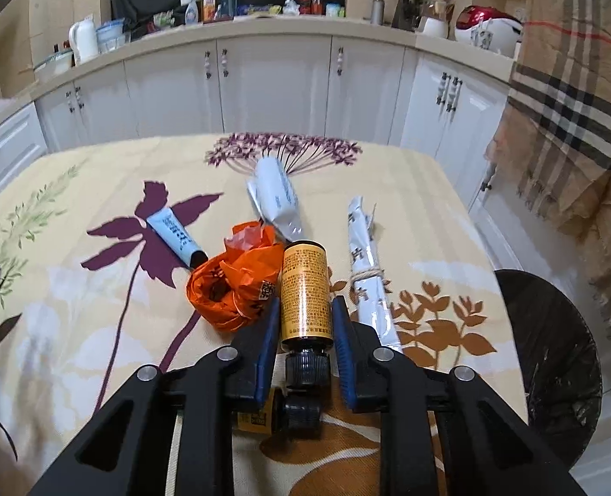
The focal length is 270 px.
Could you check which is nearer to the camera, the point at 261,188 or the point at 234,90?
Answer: the point at 261,188
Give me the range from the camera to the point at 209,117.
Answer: 984 mm
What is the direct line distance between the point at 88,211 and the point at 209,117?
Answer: 955 mm
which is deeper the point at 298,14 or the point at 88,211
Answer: the point at 298,14
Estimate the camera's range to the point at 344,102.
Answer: 968 mm
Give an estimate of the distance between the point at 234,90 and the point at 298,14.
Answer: 713 mm
